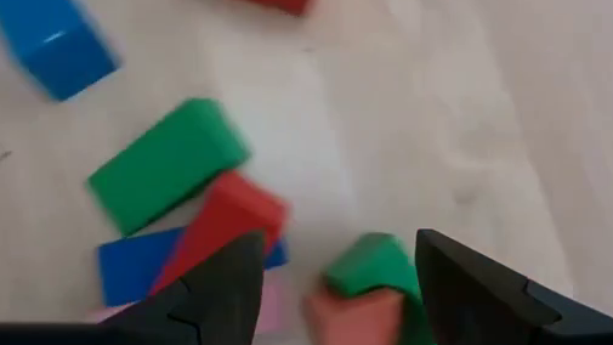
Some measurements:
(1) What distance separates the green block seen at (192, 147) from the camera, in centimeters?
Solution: 15.3 centimeters
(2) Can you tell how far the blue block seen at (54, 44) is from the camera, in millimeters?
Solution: 148 millimeters
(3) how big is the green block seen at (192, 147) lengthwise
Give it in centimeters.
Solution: 6.2 centimeters
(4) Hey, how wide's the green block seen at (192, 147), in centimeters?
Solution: 3.0 centimeters
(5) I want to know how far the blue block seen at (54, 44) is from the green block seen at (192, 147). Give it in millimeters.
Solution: 65 millimeters
